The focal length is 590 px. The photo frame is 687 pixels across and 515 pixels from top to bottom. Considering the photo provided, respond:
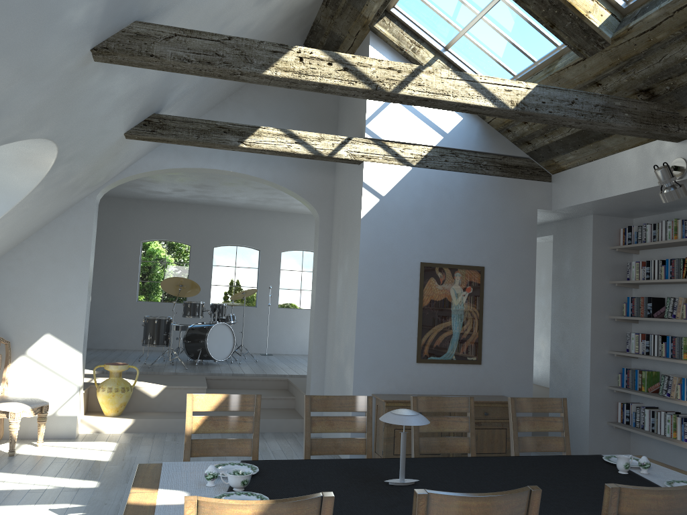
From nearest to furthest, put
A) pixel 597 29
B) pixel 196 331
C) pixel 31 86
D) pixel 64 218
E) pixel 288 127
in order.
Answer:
pixel 31 86 → pixel 597 29 → pixel 64 218 → pixel 288 127 → pixel 196 331

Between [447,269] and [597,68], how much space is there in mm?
2418

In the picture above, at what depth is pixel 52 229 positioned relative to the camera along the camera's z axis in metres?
6.54

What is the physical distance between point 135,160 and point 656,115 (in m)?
5.23

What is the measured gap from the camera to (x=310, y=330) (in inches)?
291

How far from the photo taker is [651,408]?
6355 millimetres

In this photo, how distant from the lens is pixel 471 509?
1985 mm

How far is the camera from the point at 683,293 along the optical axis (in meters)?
6.17

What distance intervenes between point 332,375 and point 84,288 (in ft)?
9.62

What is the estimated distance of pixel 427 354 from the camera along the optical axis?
6194mm

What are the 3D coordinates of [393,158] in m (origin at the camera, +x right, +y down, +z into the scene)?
(0.53, -1.04, 6.26)

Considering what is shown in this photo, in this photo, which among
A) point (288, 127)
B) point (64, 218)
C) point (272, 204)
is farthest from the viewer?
point (272, 204)

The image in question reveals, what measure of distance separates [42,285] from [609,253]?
6353 millimetres

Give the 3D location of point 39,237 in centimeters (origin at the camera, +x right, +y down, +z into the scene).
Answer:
(-332, -22, 651)

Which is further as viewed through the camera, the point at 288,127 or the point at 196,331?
the point at 196,331

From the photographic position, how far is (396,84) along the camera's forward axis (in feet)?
13.7

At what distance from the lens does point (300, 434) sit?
724 centimetres

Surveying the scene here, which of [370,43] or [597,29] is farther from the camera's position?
[370,43]

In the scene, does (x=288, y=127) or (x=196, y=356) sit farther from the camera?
(x=196, y=356)

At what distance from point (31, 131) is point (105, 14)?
1.19 meters

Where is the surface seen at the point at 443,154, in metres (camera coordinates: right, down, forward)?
(1.08, -1.11, 6.41)

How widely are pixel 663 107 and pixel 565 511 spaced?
3.50 m

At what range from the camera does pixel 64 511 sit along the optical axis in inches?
170
